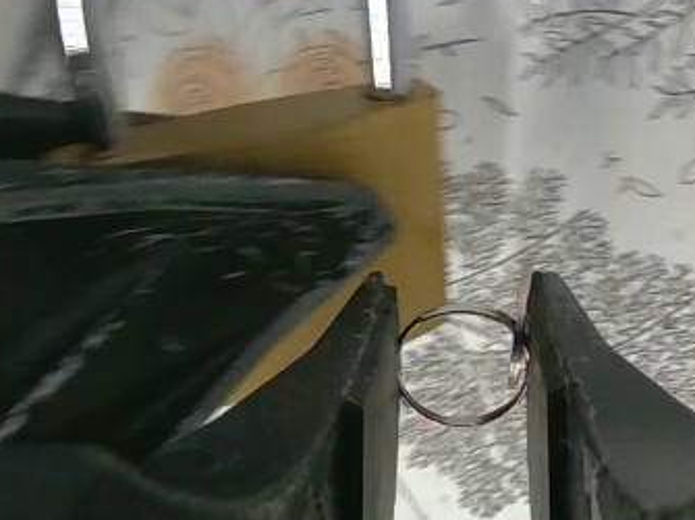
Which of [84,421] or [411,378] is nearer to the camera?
[84,421]

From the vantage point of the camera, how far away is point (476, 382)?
0.220 meters

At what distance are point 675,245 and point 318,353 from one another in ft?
0.346

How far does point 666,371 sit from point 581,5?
82 mm

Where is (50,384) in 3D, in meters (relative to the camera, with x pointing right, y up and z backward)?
(-0.042, -0.018, -0.138)

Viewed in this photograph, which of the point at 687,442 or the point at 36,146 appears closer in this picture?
the point at 687,442

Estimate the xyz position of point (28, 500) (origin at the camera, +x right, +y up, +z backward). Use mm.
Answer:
(-12, -9, -36)

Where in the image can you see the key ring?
(461, 365)

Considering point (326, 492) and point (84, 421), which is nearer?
point (326, 492)

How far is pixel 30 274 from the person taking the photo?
0.135 meters

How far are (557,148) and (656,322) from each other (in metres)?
0.044

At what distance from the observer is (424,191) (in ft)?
0.594

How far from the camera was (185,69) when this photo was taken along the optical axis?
248mm

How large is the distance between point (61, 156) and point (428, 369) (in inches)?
4.35

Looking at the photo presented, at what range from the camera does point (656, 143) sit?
0.593 ft

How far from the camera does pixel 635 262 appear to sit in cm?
19.0

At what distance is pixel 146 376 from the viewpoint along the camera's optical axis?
0.147 m

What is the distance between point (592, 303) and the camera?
0.198m
